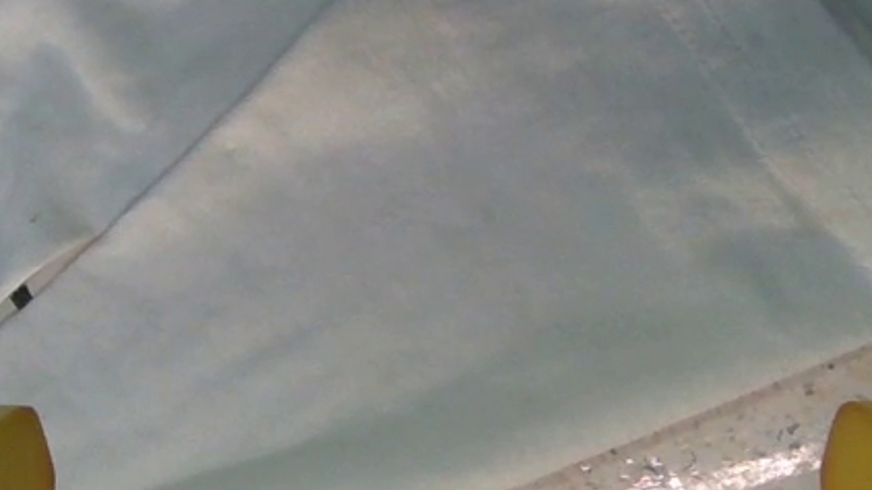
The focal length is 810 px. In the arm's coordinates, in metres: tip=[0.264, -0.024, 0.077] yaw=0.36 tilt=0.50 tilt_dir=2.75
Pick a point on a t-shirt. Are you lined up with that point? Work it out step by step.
T-shirt: at (441, 203)
Going straight down, the gripper lands at: (563, 283)
Error right in the image ~ -0.025 m
Error up in the image ~ 0.014 m
Image right, in the arm's axes = (cos(yaw), sin(yaw)) = (cos(0.36), sin(0.36)) = (0.936, 0.352)
Image up, in the arm's axes = (-sin(yaw), cos(yaw)) = (-0.352, 0.936)
Move = error right * image right + error up * image up = -0.025 * (0.936, 0.352) + 0.014 * (-0.352, 0.936) = (-0.028, 0.004) m
Goal = tip + move = (0.264, -0.024) + (-0.028, 0.004) = (0.236, -0.020) m
Length of the move = sqrt((-0.028)**2 + 0.004**2) = 0.028 m
Lined up (within 0.02 m)? 0.028 >= 0.02, so no
